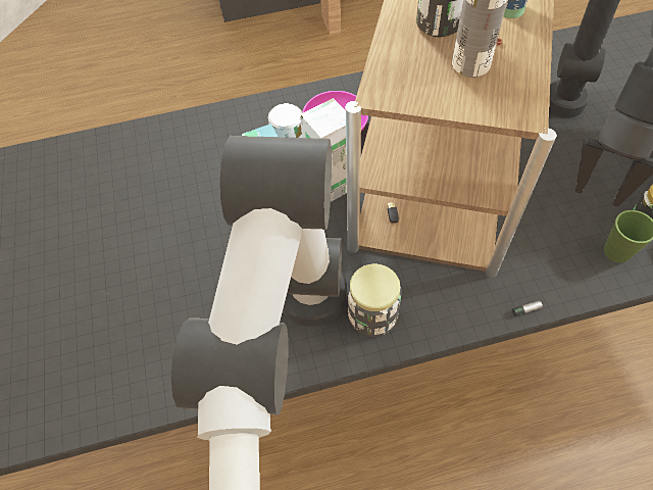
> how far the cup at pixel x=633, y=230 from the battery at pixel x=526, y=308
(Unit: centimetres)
About 24.7 cm.
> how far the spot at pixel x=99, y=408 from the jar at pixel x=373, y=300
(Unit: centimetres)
About 47.7 cm.
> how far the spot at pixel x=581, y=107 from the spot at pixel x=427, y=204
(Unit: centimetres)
About 40.8 cm.
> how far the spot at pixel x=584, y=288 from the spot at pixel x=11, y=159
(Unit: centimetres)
About 116.6 cm.
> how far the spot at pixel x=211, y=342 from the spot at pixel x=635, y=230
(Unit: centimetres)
About 81.1 cm.
